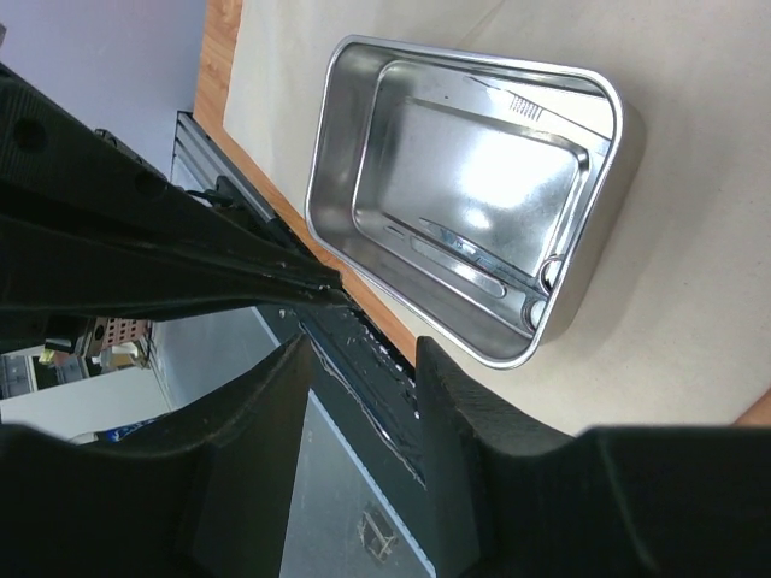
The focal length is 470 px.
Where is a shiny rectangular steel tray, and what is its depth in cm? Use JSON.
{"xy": [472, 175], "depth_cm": 31.7}
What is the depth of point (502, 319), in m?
0.31
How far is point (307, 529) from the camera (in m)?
0.55
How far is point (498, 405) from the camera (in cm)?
8.9
